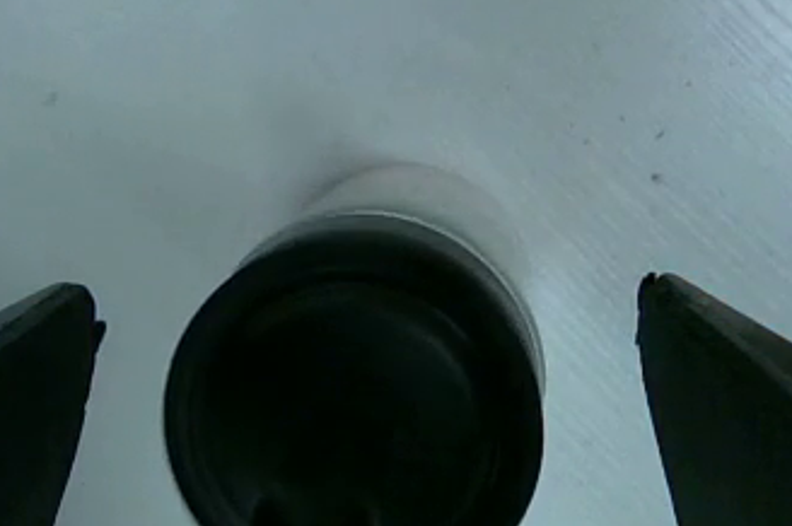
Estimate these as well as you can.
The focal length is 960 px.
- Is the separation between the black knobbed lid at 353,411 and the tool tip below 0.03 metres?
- Yes.
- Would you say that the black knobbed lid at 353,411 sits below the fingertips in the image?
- Yes.
